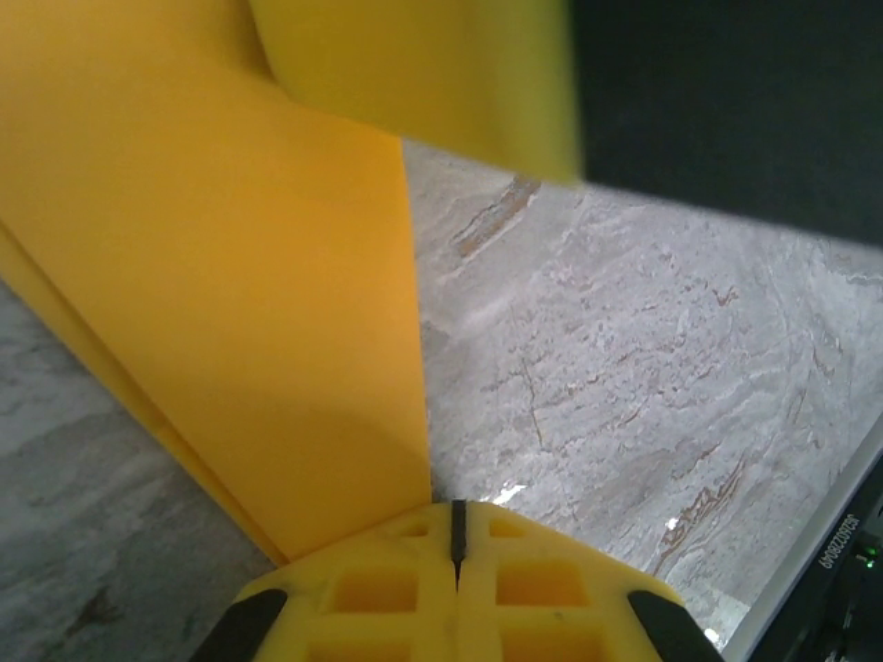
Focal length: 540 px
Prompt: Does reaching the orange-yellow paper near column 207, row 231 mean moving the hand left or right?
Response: I'd say left.

